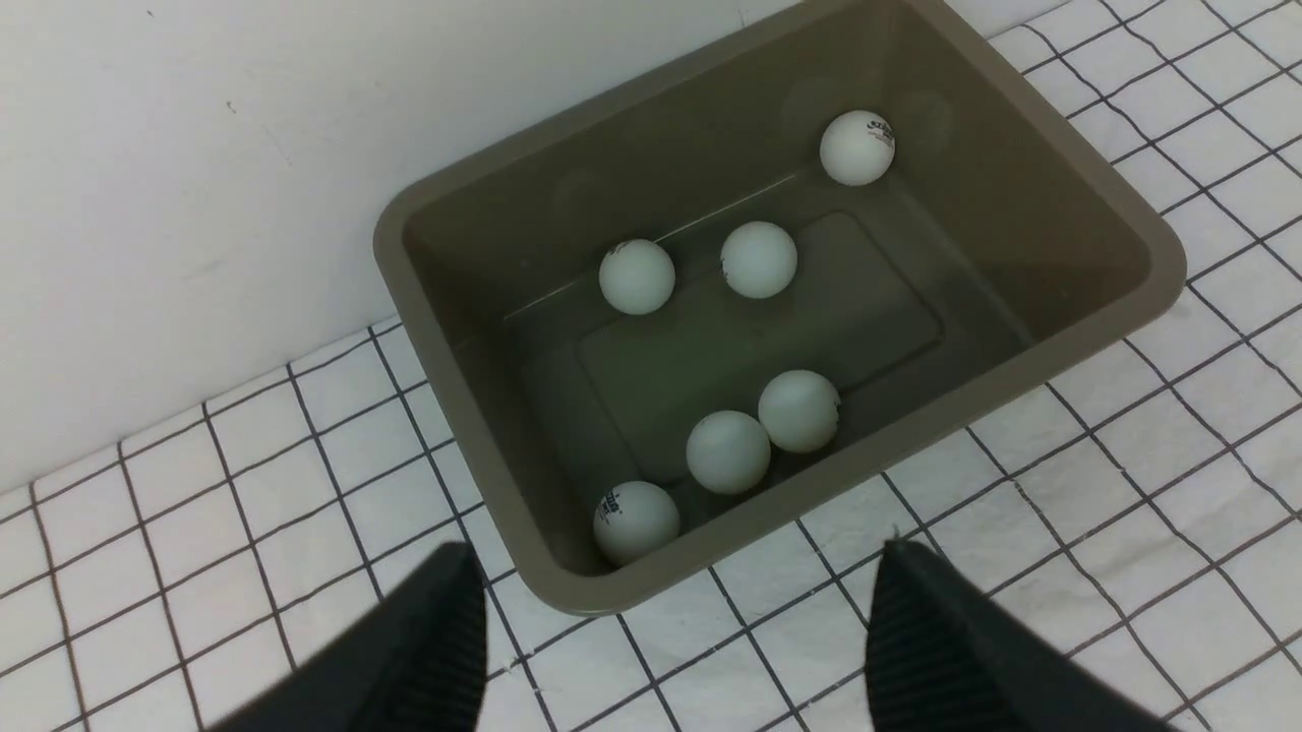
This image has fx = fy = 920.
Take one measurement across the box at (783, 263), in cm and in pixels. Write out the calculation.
Real size ≈ 30.4 cm
Endpoints: (453, 429), (1066, 123)
Size in the image = √((1066 - 453)² + (429 - 123)²) = 685 px
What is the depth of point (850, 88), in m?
0.49
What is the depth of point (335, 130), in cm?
39.6
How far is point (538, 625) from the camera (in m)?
0.43
